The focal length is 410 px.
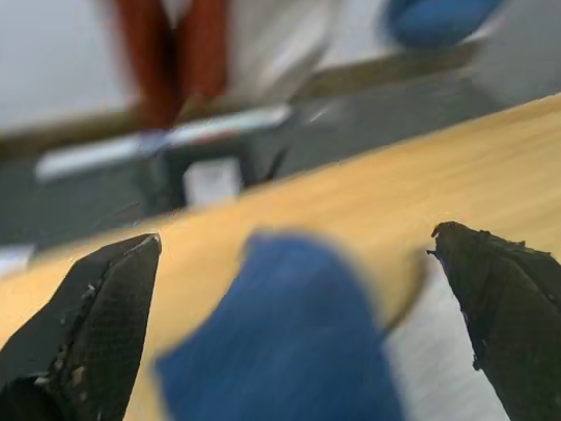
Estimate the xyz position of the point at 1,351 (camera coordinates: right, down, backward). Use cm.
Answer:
(-4.2, 2.1, -6.0)

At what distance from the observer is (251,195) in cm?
20.1

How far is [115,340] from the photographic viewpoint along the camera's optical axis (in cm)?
7.2

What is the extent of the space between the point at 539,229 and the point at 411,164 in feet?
0.230

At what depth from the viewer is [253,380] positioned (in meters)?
0.154

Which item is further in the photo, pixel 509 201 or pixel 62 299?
pixel 509 201

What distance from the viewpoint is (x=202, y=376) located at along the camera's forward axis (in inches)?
6.08

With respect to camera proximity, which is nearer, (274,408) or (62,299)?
(62,299)

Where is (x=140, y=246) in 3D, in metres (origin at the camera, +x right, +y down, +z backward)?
(-0.031, 0.008, -0.089)

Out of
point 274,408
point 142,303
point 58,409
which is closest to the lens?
point 58,409

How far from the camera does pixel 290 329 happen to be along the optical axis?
16.4cm

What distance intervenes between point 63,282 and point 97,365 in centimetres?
1.7

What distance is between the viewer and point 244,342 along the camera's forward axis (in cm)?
16.0

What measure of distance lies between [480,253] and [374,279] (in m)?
0.100

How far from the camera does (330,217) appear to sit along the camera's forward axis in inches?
7.88

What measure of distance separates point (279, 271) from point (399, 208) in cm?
7.2

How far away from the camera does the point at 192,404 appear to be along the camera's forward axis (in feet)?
0.492

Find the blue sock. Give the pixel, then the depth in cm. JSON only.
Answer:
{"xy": [283, 366], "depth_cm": 15.7}
